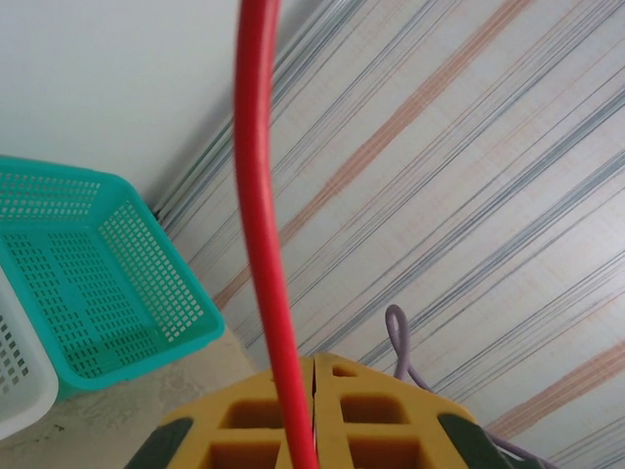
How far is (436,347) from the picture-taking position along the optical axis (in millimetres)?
693

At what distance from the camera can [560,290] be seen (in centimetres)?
61.6

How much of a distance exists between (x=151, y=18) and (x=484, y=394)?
0.83m

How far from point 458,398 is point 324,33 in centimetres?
73.6

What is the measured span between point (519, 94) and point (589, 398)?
1.664 feet

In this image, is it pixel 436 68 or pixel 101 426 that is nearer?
pixel 101 426

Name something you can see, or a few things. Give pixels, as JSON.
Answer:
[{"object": "red cable", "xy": [256, 195]}]

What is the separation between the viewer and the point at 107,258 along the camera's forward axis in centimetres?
66.3

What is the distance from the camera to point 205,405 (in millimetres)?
68

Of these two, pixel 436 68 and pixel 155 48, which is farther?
pixel 436 68

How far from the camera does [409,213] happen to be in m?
0.70

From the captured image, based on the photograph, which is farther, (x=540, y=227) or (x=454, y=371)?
(x=454, y=371)

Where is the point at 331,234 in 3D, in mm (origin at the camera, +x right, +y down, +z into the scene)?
(46, 6, 763)

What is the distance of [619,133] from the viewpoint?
1.902 ft

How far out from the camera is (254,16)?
3.8 cm

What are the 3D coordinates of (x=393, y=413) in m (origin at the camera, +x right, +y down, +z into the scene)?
(0.016, 0.034, 0.071)

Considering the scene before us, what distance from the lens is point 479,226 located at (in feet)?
2.17

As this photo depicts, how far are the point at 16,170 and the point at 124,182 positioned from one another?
0.552 feet
